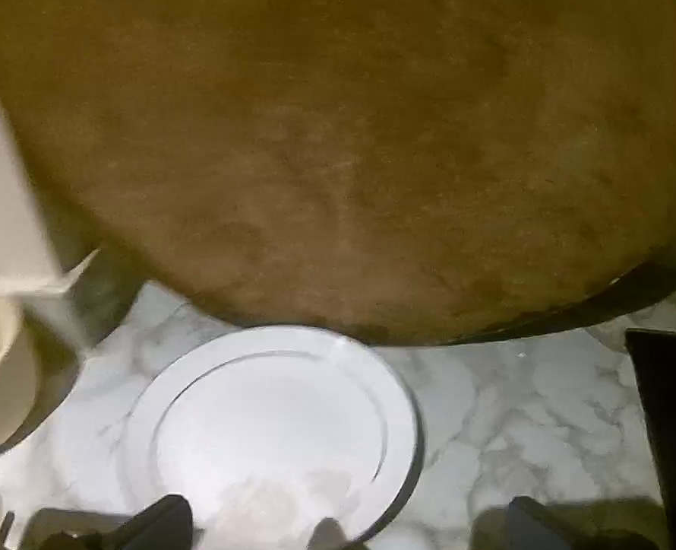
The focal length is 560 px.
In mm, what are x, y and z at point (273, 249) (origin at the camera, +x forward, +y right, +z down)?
(309, -35, -14)

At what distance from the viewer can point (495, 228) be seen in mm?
284

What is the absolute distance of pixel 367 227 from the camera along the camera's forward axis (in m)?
0.293

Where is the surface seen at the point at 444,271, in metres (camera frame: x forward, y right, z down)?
(0.306, 0.058, -0.002)

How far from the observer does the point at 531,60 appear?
0.225m

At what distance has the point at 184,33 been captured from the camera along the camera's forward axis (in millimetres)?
231

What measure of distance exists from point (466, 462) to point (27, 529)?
24.6 centimetres

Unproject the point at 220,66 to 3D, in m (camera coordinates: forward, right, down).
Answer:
(0.241, -0.052, -0.095)

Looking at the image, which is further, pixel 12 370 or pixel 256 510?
pixel 12 370

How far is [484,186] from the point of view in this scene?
0.883 ft

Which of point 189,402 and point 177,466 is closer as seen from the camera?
point 177,466

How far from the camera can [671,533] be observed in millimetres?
231

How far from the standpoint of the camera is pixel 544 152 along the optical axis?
0.253 m

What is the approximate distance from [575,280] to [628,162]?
78mm

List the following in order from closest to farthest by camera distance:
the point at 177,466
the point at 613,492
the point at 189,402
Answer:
the point at 613,492 → the point at 177,466 → the point at 189,402

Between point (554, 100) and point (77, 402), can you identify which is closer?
point (554, 100)

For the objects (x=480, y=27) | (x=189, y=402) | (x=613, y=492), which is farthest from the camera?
(x=189, y=402)

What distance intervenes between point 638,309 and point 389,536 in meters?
0.242

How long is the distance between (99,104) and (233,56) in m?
0.074

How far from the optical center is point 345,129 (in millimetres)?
259

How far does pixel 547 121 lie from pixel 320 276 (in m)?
0.148

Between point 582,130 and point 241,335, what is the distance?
226mm

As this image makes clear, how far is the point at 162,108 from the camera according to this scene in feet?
0.843
